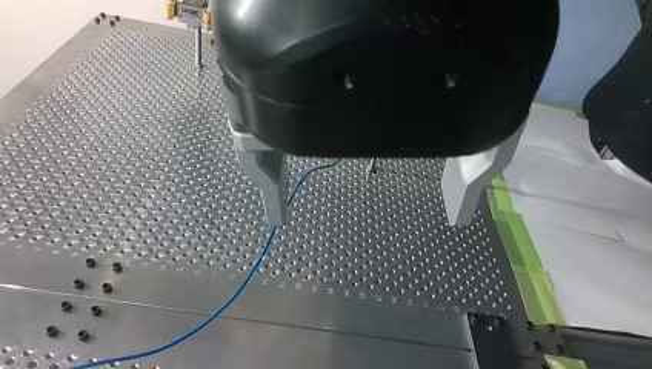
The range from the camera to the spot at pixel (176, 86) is 848 mm.
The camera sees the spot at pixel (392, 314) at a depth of 559 mm.
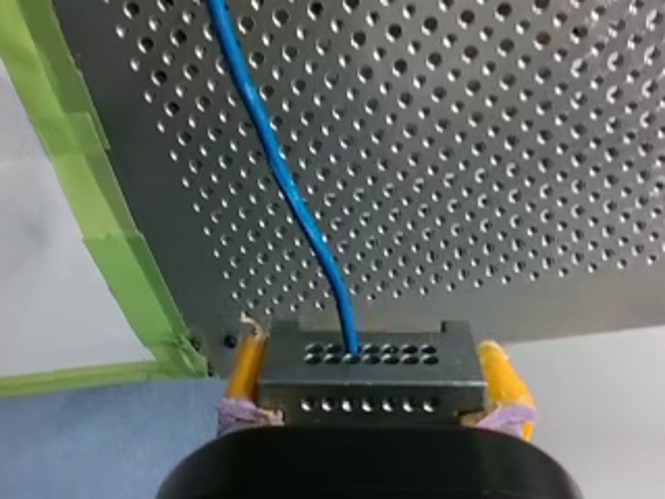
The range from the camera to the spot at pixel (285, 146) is 405 mm.
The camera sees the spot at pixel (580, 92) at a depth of 365 mm.
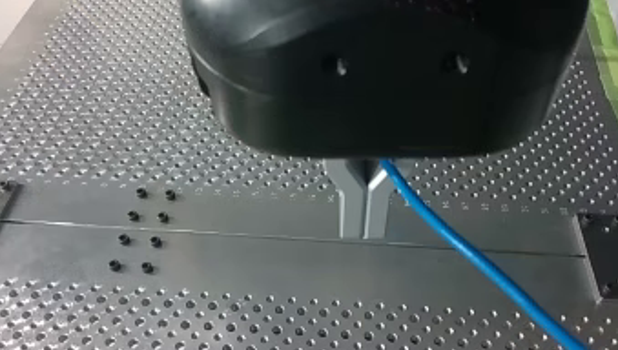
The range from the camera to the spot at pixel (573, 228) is 551 mm.
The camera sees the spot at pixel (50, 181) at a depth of 594 mm.
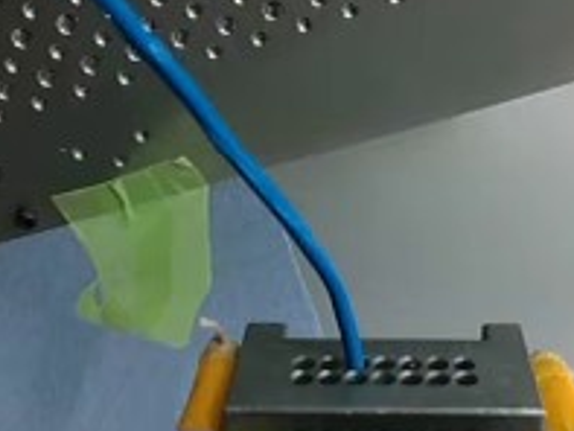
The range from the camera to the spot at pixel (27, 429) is 613 mm.
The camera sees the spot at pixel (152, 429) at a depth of 622 mm.
